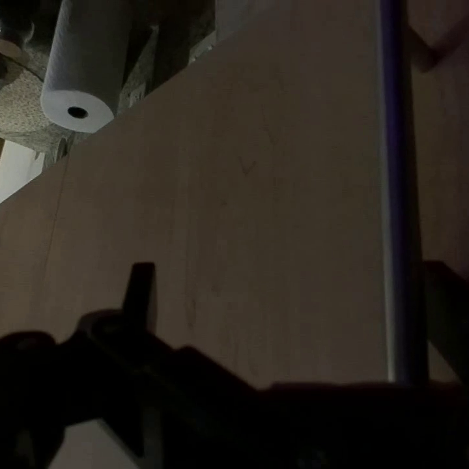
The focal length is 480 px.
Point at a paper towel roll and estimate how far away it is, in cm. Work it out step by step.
Pixel: (87, 59)
Edges: (49, 55), (123, 69)
Size in the image = sqrt((123 - 49)^2 + (69 - 55)^2) = 75 px
Physical size: about 14.9 cm
Distance from the camera = focal length * physical size / size in the image = 480 * 14.9 / 75 = 95.4 cm
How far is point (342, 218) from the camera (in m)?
0.202
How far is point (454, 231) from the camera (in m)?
0.164
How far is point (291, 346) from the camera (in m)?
0.204
